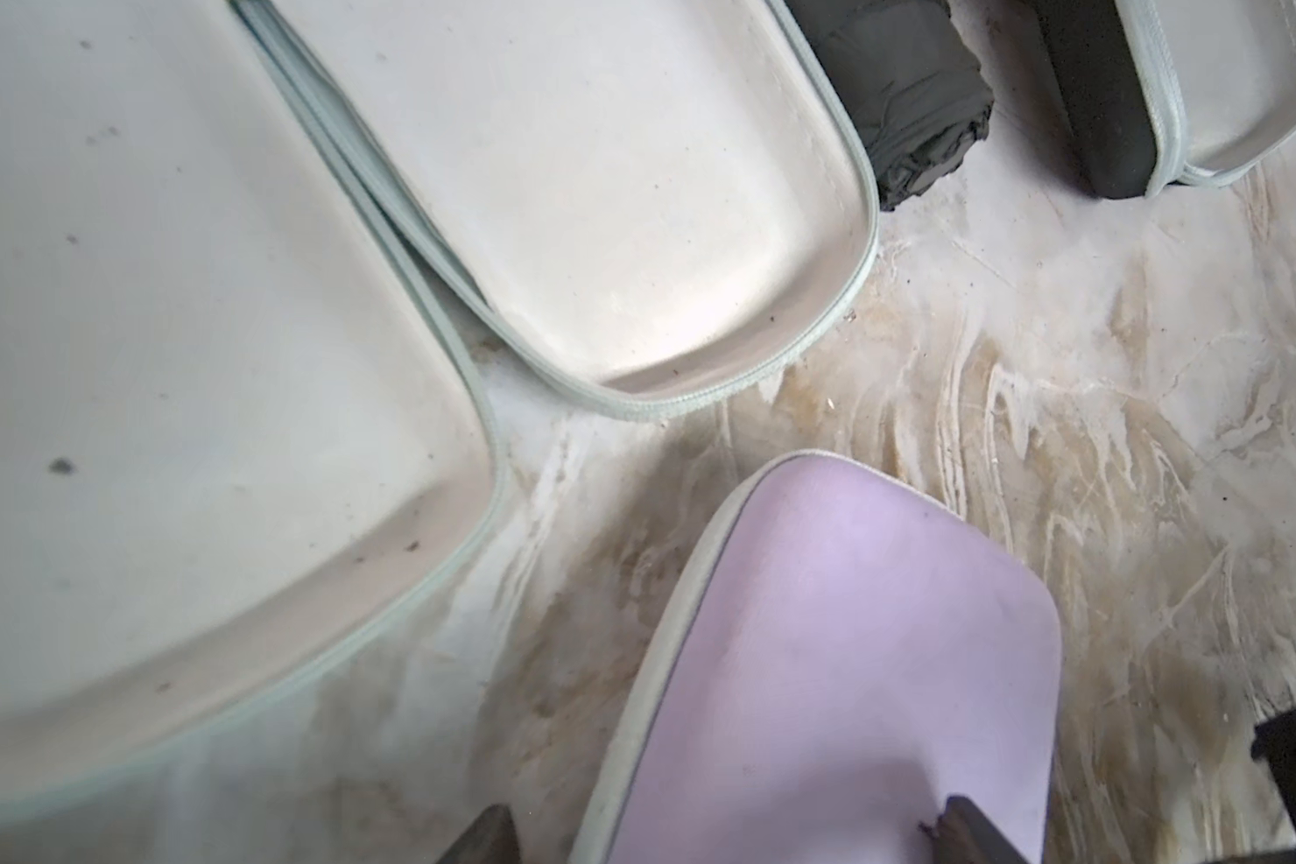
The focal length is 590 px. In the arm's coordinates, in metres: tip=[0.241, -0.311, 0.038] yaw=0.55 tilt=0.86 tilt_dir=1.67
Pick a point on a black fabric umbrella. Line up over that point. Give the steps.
Black fabric umbrella: at (868, 3)
Where the gripper would land: (732, 831)
Gap right in the image: about 0.031 m
Gap up in the image: about 0.172 m
Image right, in the arm's axes = (cos(yaw), sin(yaw)) = (cos(0.55), sin(0.55)) = (0.853, 0.523)
Image up, in the arm's axes = (-sin(yaw), cos(yaw)) = (-0.523, 0.853)
Move = gap right * image right + gap up * image up = 0.031 * (0.853, 0.523) + 0.172 * (-0.523, 0.853) = (-0.064, 0.163) m
Target = tip + move = (0.241, -0.311) + (-0.064, 0.163) = (0.177, -0.148) m
Length of the move = sqrt((-0.064)^2 + 0.163^2) = 0.175 m
Lined up before moving (within 0.02 m)? 0.175 >= 0.02, so no
